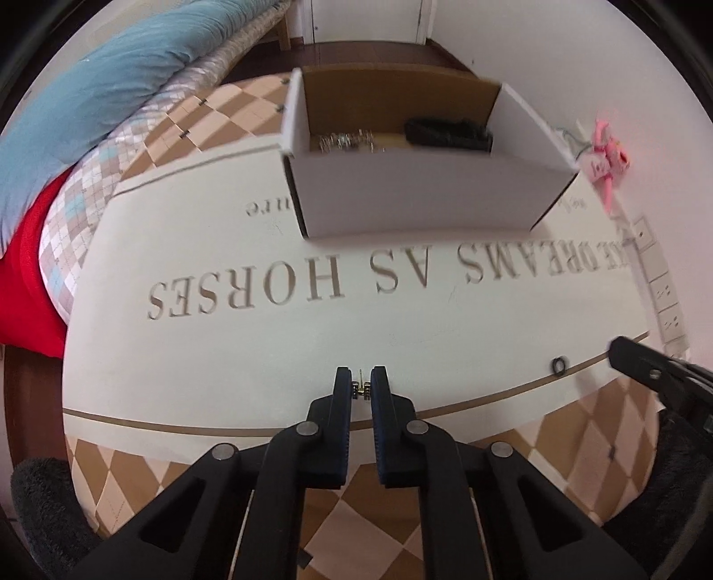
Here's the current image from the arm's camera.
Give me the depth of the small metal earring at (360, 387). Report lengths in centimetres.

Roughly 14.3 cm from the viewpoint.

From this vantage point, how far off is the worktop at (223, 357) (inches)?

Depth: 5.8 in.

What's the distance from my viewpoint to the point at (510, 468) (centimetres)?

5.7 cm or so.

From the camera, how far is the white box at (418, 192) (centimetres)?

Around 14.1 cm.

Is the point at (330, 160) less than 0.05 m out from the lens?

no

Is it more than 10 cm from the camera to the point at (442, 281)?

yes

